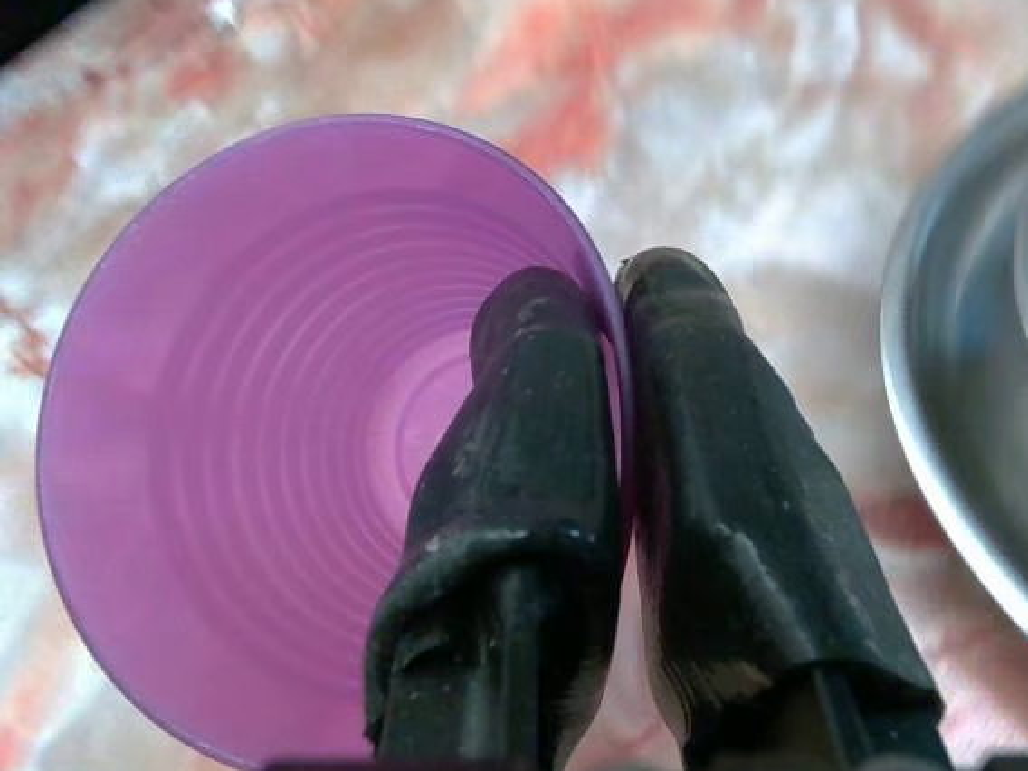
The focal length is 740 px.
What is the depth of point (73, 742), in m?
0.22
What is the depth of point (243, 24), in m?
0.46
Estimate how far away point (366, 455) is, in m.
0.15
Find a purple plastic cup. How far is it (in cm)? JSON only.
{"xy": [259, 379], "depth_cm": 13.6}
